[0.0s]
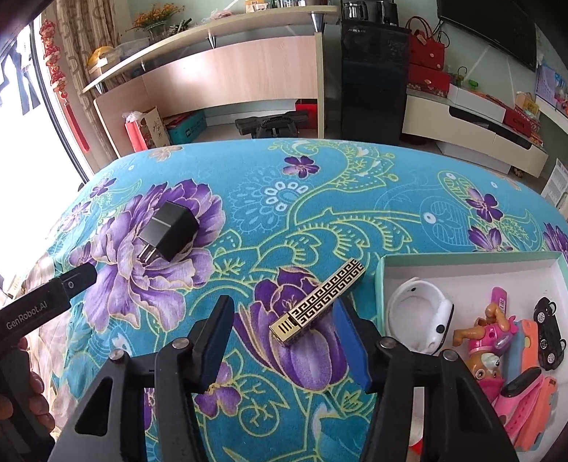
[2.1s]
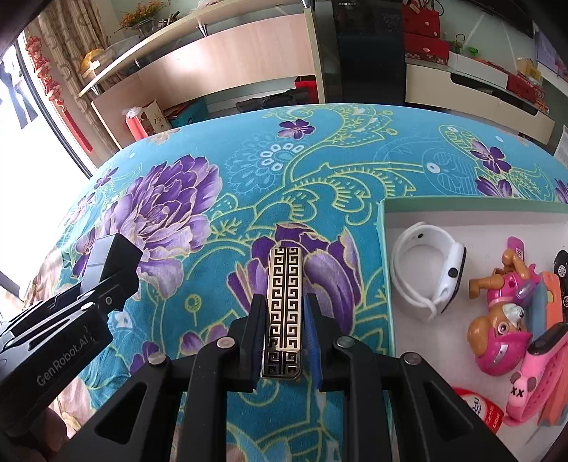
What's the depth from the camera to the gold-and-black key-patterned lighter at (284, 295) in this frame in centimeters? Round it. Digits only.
12
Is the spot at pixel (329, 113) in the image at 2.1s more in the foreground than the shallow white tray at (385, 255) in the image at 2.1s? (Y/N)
N
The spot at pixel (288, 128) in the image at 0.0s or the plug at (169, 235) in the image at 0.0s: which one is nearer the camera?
plug at (169, 235) in the image at 0.0s
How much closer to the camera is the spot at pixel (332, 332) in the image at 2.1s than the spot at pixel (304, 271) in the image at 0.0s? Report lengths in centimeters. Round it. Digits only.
9
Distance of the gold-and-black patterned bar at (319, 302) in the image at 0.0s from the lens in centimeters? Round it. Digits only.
14
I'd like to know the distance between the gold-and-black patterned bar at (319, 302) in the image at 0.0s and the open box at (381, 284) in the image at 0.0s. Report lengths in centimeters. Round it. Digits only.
4
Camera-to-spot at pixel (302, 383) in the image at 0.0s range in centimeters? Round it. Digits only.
12
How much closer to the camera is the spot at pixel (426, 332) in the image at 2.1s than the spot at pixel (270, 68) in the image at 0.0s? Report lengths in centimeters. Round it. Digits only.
91
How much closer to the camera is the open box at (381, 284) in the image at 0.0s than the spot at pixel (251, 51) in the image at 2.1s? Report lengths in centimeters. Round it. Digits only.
82
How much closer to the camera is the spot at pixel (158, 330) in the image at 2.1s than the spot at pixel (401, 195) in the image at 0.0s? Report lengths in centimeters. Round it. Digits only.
8
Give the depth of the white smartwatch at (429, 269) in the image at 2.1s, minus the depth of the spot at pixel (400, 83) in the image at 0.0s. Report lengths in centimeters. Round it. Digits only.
-67
